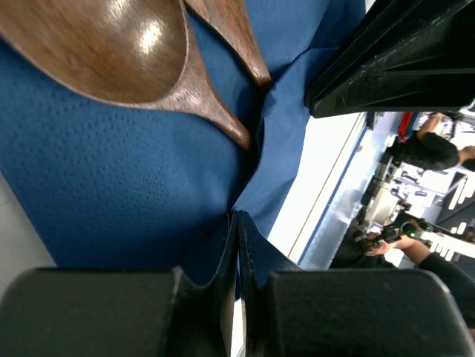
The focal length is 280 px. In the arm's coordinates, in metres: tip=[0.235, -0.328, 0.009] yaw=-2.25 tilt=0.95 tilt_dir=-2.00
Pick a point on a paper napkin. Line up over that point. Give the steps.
Paper napkin: pixel (111, 194)
Spot straight below the gripper: (228, 221)
Gap right in the picture: about -0.054 m
Gap up in the picture: about 0.056 m
Picture right, in the arm's axes = (cos(yaw), sin(yaw)) = (cos(-2.25), sin(-2.25)) = (-0.628, -0.778)
Picture up, in the arm's axes = (-sin(yaw), cos(yaw)) = (0.778, -0.628)
Move = gap right * picture right + gap up * picture up = -0.054 * (-0.628, -0.778) + 0.056 * (0.778, -0.628) = (0.077, 0.007) m
Target = tip + move = (0.235, -0.328) + (0.077, 0.007) = (0.312, -0.321) m
Distance to move = sqrt(0.077^2 + 0.007^2) = 0.077 m
Already lined up (within 0.02 m)? 0.077 >= 0.02, so no
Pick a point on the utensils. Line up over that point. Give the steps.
Utensils: pixel (111, 44)
Spot straight below the gripper: (228, 221)
Gap right in the picture: about -0.045 m
Gap up in the picture: about 0.094 m
Picture right, in the arm's axes = (cos(yaw), sin(yaw)) = (cos(-2.25), sin(-2.25)) = (-0.628, -0.778)
Picture up, in the arm's axes = (-sin(yaw), cos(yaw)) = (0.778, -0.628)
Move = gap right * picture right + gap up * picture up = -0.045 * (-0.628, -0.778) + 0.094 * (0.778, -0.628) = (0.101, -0.024) m
Target = tip + move = (0.235, -0.328) + (0.101, -0.024) = (0.336, -0.352) m
Distance to move = sqrt(0.101^2 + (-0.024)^2) = 0.104 m
Already lined up (within 0.02 m)? 0.104 >= 0.02, so no
